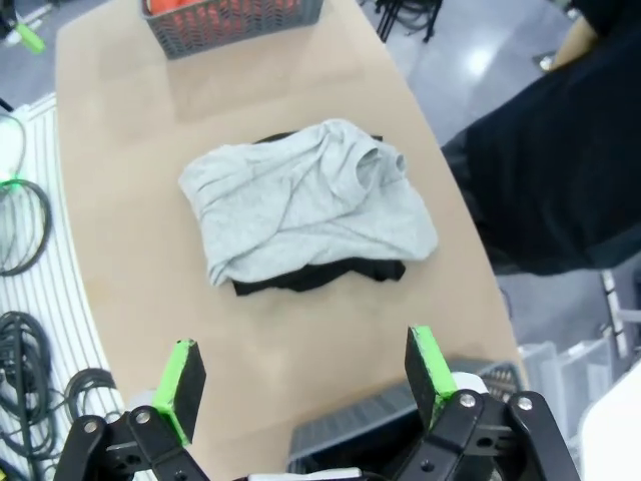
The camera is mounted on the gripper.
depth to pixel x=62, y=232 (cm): 61.9
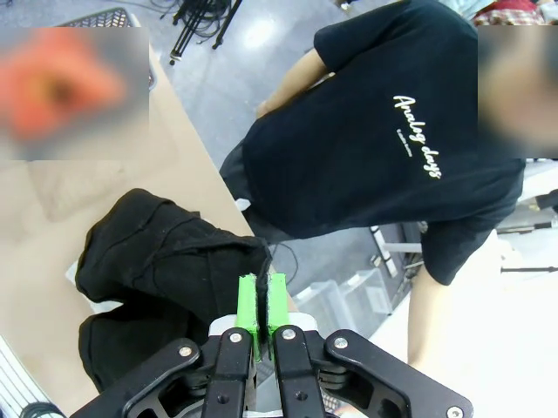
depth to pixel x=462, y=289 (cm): 121.2
